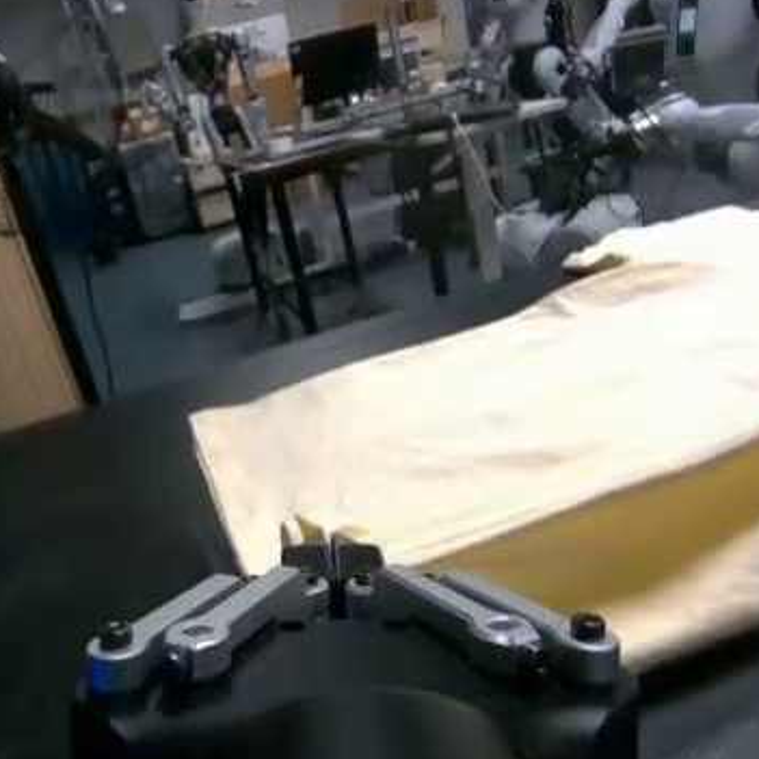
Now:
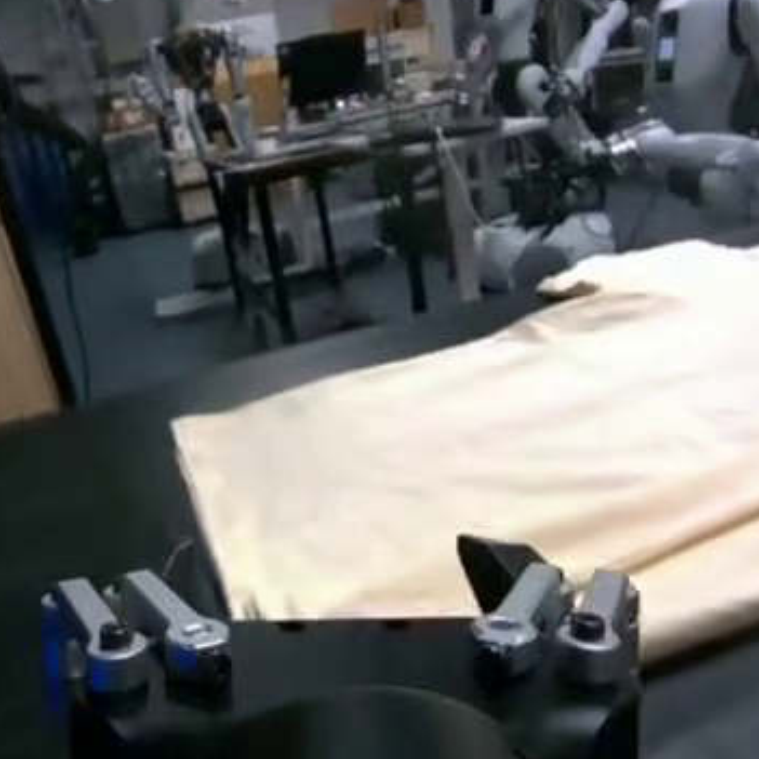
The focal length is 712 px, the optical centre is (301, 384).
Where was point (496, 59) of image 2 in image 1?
[511, 44]
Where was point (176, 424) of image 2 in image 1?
[194, 419]
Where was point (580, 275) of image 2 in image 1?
[607, 248]
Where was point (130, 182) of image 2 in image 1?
[149, 190]
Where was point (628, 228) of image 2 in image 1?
[654, 207]
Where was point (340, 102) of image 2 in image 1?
[354, 98]
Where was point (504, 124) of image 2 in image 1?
[521, 107]
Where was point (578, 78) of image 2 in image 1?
[596, 59]
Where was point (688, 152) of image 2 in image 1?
[714, 124]
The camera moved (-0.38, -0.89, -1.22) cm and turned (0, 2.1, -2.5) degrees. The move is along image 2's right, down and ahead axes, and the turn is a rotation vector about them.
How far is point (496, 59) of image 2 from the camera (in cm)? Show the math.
Same point in image 1: (511, 44)
Lens distortion: small
Without the rotation = (511, 44) rotated by (0, -2.1, 2.5) degrees = (497, 56)
Disparity in y = 56 - 59 = -3 px, too small to triangulate
Depth by eye ≈ 273.3 cm
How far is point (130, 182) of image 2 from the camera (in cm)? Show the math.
Same point in image 1: (149, 190)
Lens distortion: small
Without the rotation = (149, 190) rotated by (0, -2.1, 2.5) degrees = (130, 181)
Disparity in y = 181 - 182 = -1 px, too small to triangulate
Depth by eye ≈ 618.0 cm
